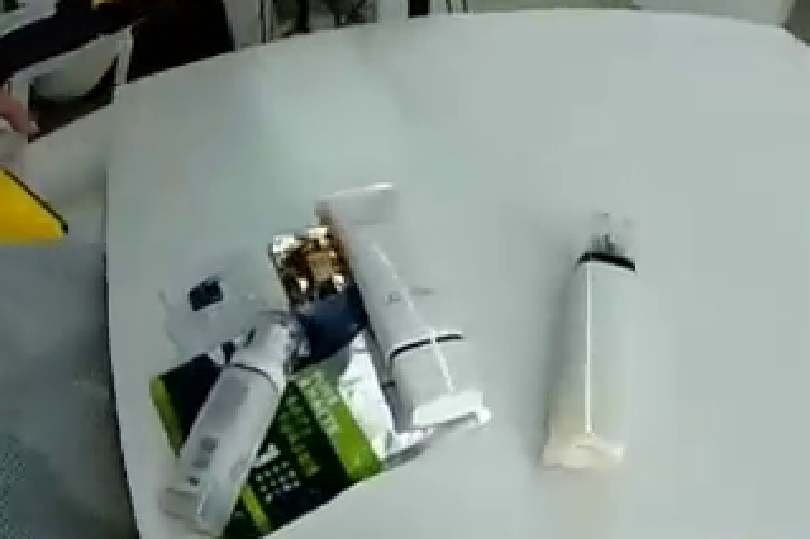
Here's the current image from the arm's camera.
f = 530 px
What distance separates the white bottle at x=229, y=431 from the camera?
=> Approx. 0.22 m.
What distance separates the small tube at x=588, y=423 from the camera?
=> Approx. 0.24 m.
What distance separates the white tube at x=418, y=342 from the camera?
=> Approx. 0.27 m.
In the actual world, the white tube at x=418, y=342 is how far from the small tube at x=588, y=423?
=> Approx. 0.09 m.
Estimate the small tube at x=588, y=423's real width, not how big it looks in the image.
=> Approx. 0.04 m.
